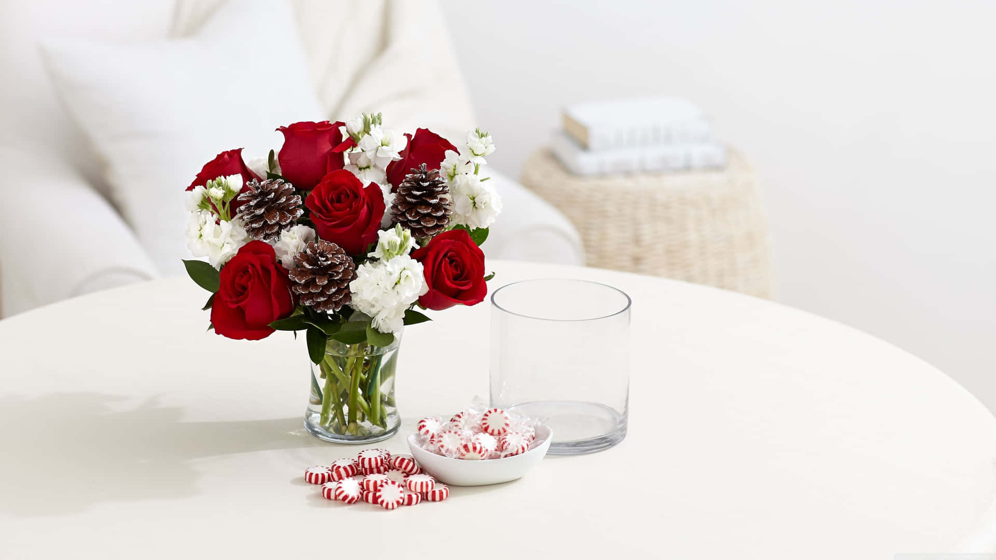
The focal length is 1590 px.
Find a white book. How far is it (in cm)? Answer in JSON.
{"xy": [637, 156], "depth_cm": 266.4}
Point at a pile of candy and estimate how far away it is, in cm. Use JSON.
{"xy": [376, 480], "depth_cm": 125.1}
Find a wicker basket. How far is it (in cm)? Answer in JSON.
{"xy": [665, 221], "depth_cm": 260.0}
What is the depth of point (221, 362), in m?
1.524
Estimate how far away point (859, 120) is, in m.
3.165
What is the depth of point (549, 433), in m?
1.297
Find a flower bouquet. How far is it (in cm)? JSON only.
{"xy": [342, 251], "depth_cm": 123.9}
